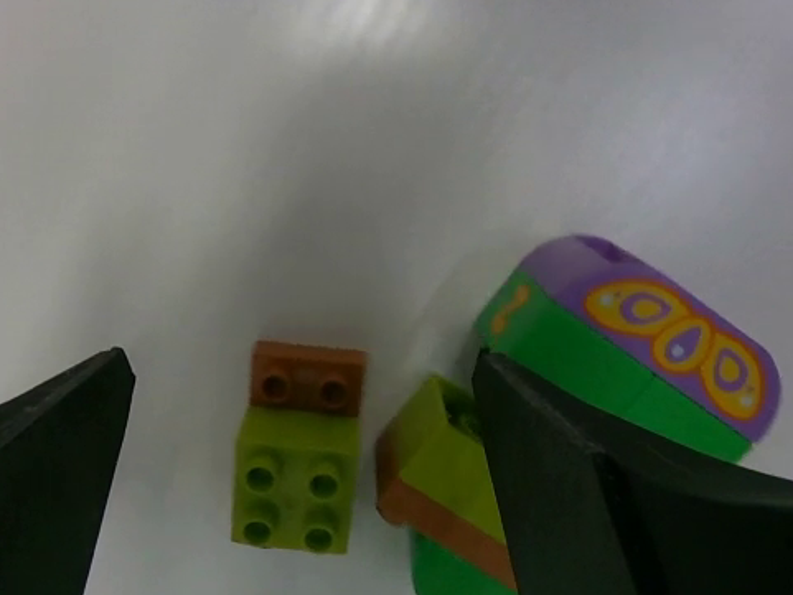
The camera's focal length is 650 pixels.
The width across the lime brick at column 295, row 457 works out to 3 cm.
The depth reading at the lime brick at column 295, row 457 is 16 cm.
